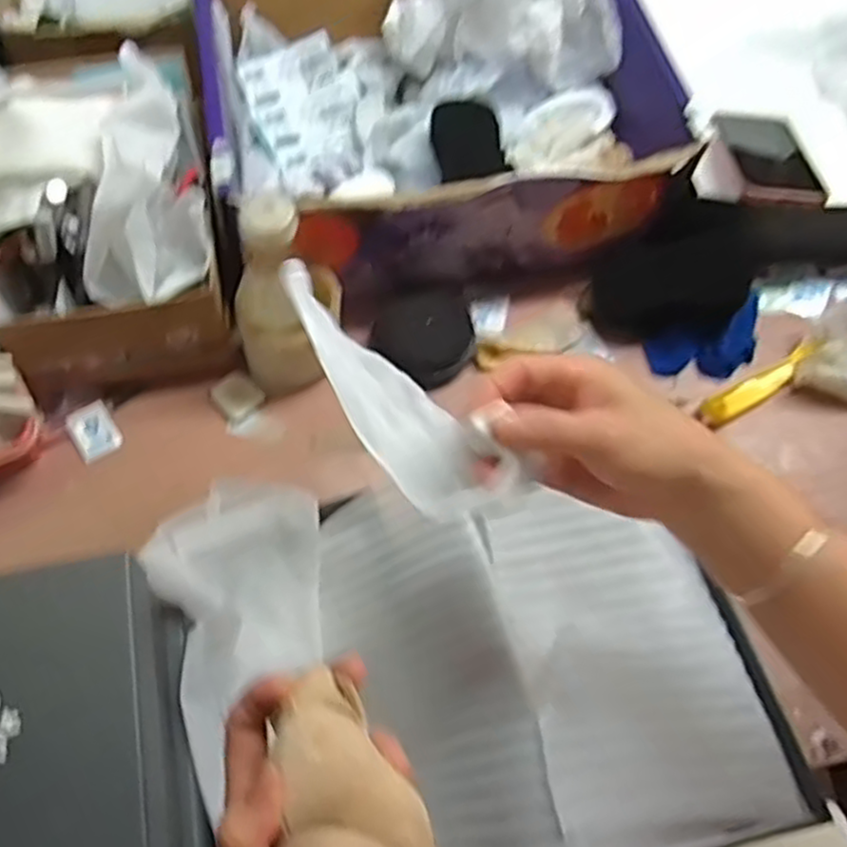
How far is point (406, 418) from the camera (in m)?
0.391
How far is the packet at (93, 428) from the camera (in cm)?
66.6
